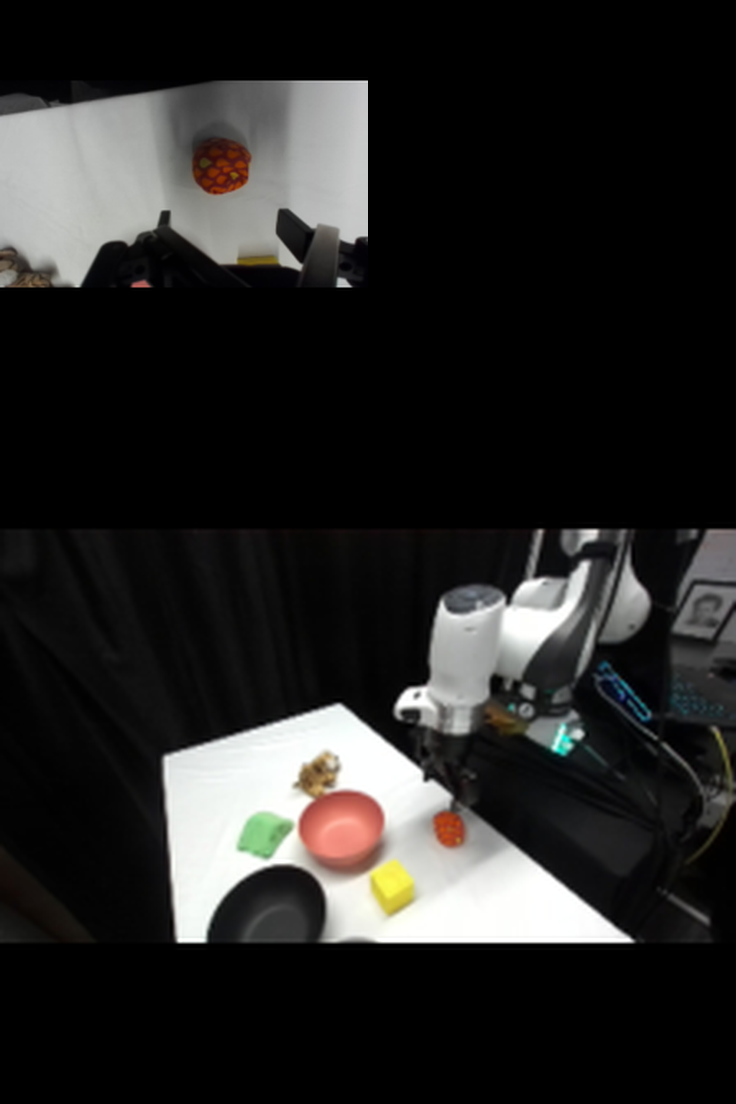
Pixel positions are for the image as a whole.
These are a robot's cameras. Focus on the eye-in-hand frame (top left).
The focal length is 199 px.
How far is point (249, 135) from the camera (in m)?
0.247
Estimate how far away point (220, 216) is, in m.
0.277
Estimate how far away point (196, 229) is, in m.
0.284
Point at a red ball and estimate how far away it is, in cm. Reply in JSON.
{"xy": [220, 164], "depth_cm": 20.9}
